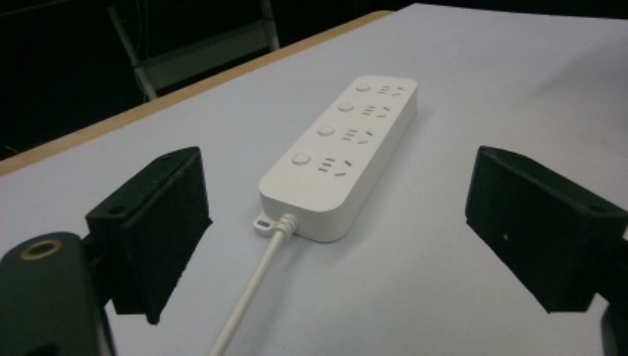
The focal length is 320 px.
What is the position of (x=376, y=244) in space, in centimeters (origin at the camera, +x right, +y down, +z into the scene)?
(4.3, 4.5, 22.0)

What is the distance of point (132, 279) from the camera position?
0.070 m

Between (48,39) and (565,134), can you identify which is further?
(48,39)

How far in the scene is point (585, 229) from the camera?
0.209 ft

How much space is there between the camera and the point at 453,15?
600 millimetres

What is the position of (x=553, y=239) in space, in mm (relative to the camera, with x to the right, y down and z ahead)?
(53, 14, 71)

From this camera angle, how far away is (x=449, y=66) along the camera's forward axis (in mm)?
425

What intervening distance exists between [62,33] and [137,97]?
1.129ft

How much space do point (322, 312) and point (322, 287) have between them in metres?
0.016

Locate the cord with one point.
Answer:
[252, 295]

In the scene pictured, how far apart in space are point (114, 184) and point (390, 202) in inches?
10.48

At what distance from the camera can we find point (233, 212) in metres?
0.263

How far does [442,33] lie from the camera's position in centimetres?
53.1

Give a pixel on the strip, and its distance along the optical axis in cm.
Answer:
[344, 149], 26.0 cm

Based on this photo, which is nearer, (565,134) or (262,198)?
(262,198)

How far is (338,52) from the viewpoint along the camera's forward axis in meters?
0.523

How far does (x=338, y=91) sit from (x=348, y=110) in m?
0.114

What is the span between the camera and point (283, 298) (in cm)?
19.8
